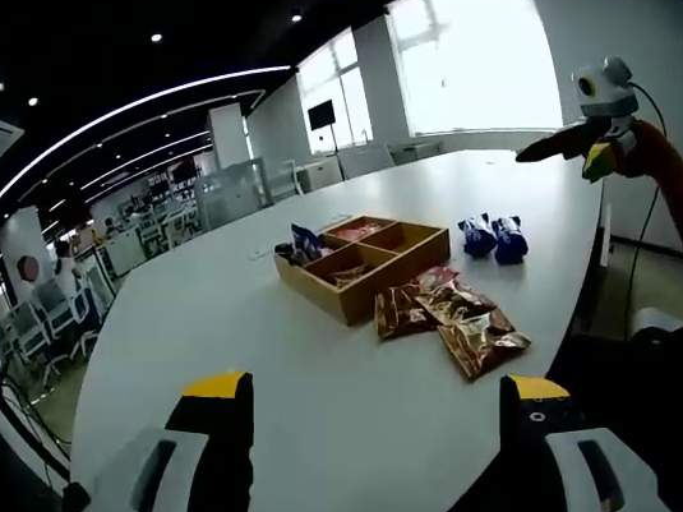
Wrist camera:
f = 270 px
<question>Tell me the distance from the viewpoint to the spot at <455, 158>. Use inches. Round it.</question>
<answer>Around 57 inches.</answer>
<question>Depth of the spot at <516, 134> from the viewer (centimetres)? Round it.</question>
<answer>Around 181 centimetres.</answer>
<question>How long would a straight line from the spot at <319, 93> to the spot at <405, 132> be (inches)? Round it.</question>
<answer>About 76 inches.</answer>
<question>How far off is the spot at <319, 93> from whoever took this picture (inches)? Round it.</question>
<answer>It's 150 inches away.</answer>
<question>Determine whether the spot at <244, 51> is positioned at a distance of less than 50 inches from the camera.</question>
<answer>No</answer>
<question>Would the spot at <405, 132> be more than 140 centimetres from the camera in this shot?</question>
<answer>Yes</answer>
